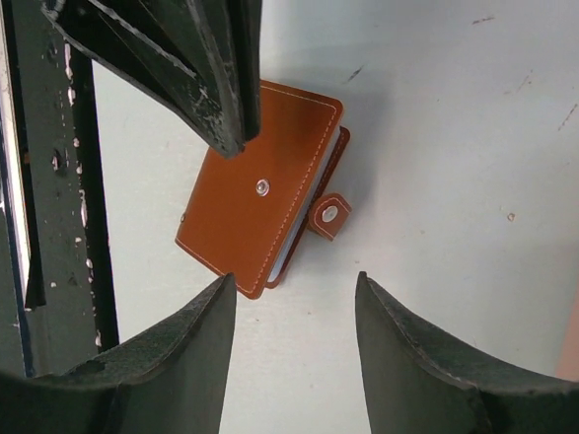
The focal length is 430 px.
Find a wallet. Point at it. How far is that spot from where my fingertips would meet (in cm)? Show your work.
Where the fingertips would meet: at (293, 285), depth ≈ 14.9 cm
Wallet: at (258, 201), depth ≈ 21.8 cm
Ahead = object depth - fingertip depth = 21.8 - 14.9 = 6.9 cm
Right of the fingertips ≈ -1.9 cm
Down from the fingertips ≈ -3.5 cm
Distance = √(ahead² + right² + down²) = √(6.9² + (-1.9)² + (-3.5)²) = 8.0 cm
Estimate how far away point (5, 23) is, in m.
0.28
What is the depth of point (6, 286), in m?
0.30
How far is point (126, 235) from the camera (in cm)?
28.0
